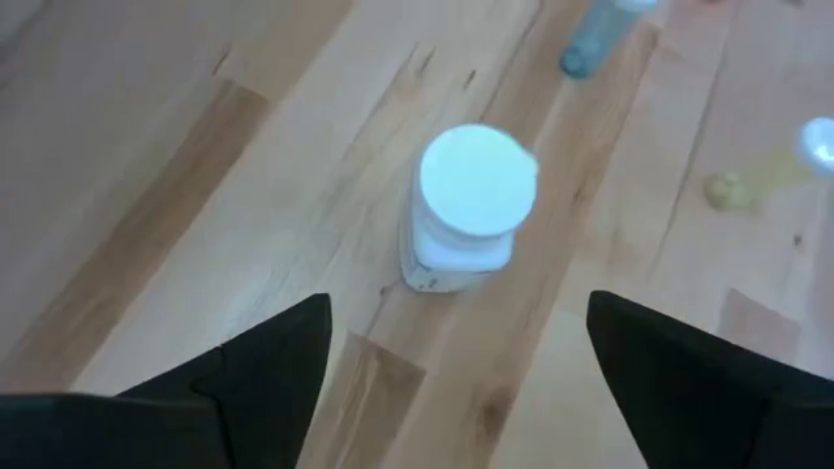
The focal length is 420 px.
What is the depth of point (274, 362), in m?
0.073
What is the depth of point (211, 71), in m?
0.224
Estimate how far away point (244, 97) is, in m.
0.223
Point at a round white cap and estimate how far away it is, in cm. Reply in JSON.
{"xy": [478, 168], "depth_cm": 13.6}
